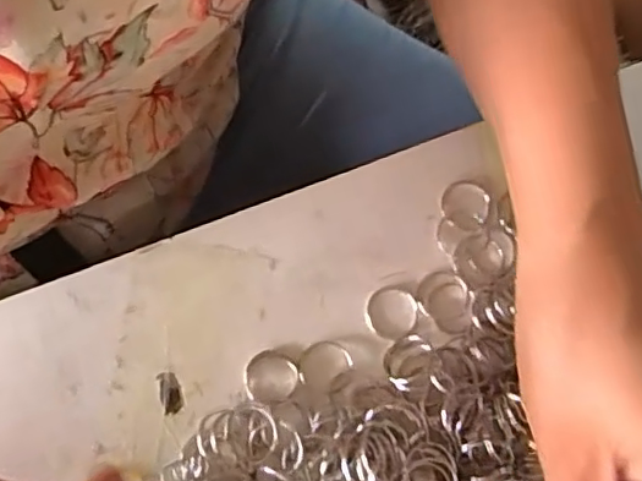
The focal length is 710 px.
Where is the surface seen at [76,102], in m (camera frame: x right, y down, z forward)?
(-0.083, -0.046, 0.236)

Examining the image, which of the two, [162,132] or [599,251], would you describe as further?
[162,132]

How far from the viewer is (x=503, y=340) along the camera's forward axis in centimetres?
33.1

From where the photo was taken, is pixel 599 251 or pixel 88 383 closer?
pixel 599 251

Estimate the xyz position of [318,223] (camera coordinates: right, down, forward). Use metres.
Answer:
(-0.002, -0.008, 0.338)

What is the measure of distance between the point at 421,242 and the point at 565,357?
0.130 metres

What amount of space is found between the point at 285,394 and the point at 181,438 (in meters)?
0.050

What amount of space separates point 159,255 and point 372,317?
103 mm

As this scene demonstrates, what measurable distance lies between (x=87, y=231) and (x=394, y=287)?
153 millimetres

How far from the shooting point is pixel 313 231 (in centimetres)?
33.8

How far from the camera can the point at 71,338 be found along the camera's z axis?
31.6 cm

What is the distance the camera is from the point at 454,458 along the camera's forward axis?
0.312 meters

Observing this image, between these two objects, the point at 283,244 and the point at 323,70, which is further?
the point at 323,70

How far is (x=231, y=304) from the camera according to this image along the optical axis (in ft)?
1.075

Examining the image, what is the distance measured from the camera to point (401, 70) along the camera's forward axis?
0.445 m

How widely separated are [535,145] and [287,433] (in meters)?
0.157

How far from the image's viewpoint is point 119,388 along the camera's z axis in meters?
0.315

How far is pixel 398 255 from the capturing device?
34.1 cm

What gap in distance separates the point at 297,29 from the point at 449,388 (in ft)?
0.778

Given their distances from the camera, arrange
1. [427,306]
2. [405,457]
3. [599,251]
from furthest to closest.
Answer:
[427,306], [405,457], [599,251]

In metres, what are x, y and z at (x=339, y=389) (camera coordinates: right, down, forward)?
(0.008, 0.067, 0.321)

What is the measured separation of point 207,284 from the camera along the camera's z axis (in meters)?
0.327

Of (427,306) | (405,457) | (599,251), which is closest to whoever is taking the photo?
(599,251)
